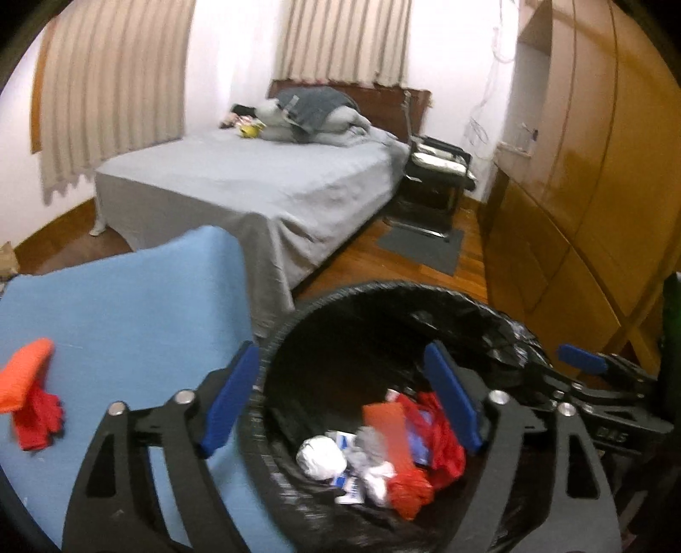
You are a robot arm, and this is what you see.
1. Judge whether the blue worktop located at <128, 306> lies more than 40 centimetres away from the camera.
No
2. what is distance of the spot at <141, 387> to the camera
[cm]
17.7 centimetres
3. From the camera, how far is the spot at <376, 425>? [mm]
291 millimetres
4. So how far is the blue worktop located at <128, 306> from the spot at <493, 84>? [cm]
273.4 centimetres
